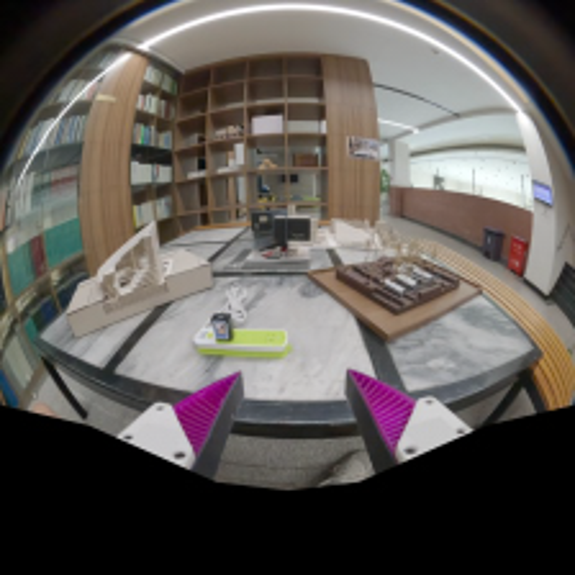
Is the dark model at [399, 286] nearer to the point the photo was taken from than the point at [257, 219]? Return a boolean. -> true
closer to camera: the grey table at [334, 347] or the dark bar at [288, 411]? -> The dark bar, it seems.
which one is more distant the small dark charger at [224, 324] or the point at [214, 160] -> The point at [214, 160] is further.
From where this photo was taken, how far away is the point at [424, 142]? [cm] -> It's roughly 484.0 centimetres from the lens.
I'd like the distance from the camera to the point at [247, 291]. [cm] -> Maybe 72.3 centimetres.
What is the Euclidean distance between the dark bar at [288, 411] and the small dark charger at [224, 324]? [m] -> The distance is about 0.208 metres.
